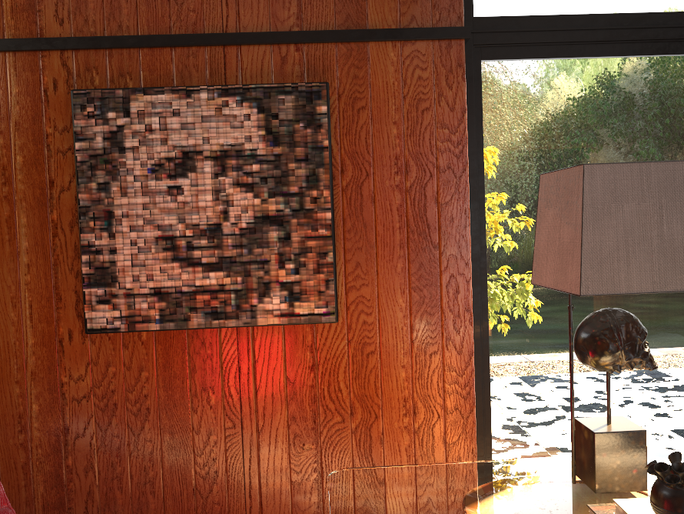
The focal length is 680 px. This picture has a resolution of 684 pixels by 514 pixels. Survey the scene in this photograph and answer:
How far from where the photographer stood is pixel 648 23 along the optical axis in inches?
103

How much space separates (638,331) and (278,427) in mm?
1442

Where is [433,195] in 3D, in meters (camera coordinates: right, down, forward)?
(0.34, -0.23, 2.54)

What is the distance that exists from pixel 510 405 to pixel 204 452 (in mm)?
1192

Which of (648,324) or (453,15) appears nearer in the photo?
(453,15)

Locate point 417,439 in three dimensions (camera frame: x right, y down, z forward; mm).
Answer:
(287, 692, 2575)

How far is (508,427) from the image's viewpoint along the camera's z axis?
267 centimetres

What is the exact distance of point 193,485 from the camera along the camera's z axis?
2.54 metres

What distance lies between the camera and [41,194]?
2.47 meters

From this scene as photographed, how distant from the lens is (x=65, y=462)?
99.1 inches

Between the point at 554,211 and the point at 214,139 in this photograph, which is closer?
the point at 554,211

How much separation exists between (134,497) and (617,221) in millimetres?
2001

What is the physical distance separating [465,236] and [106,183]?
4.32ft

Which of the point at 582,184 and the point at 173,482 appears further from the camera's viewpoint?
the point at 173,482

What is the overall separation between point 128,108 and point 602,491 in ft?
6.30

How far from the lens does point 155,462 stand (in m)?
2.53

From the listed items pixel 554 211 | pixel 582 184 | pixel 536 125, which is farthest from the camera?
pixel 536 125

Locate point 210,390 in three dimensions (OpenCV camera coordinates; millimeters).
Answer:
(-491, 497, 2533)

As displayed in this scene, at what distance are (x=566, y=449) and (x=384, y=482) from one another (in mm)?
1322

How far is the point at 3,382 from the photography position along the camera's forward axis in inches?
98.2

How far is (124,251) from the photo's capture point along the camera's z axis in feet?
7.96

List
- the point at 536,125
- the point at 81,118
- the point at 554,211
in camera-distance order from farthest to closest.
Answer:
1. the point at 536,125
2. the point at 81,118
3. the point at 554,211

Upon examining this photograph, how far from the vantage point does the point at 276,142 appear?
8.02ft
